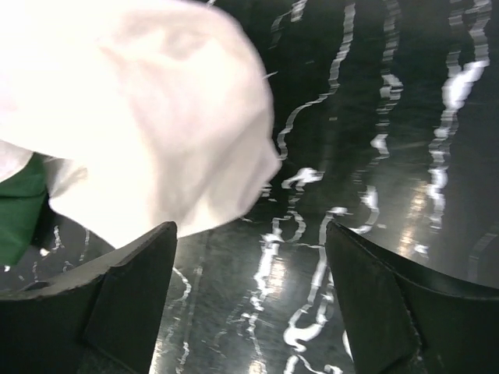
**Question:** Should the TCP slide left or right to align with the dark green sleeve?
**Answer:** Left.

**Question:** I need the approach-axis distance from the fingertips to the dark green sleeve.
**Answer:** 0.038 meters.

